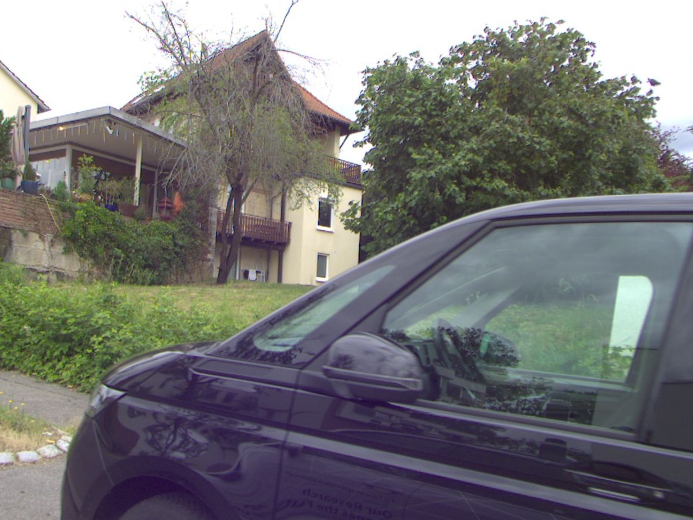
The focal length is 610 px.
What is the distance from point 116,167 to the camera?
1826 centimetres

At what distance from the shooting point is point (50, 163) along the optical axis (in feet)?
57.4

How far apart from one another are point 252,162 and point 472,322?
39.4ft

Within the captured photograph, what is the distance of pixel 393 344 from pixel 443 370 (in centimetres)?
17

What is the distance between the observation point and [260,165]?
55.3 feet

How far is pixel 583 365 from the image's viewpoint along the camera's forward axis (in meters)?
1.76

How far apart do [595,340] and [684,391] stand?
23cm

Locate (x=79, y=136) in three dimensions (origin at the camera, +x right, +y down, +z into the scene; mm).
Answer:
(-7326, -3254, 16055)

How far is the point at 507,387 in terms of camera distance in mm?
3301

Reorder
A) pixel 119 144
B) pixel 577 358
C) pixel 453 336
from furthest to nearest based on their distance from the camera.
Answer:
pixel 119 144 > pixel 453 336 > pixel 577 358

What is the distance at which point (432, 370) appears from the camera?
1.94m

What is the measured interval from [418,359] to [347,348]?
1.06 feet

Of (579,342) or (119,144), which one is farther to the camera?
(119,144)

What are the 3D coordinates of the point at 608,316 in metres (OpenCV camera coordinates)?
(0.68, 0.15, 1.71)

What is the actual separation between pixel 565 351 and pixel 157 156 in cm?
1775

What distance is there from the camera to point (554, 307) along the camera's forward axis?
6.19 feet

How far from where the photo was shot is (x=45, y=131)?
15631 mm

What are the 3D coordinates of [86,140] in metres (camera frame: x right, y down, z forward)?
(-7.29, -3.24, 16.46)

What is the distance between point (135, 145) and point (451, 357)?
54.2 feet

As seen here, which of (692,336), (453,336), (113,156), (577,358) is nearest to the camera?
(692,336)

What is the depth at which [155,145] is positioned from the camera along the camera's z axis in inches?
661

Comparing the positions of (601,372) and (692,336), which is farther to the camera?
(601,372)

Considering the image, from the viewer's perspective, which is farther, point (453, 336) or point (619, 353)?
point (453, 336)
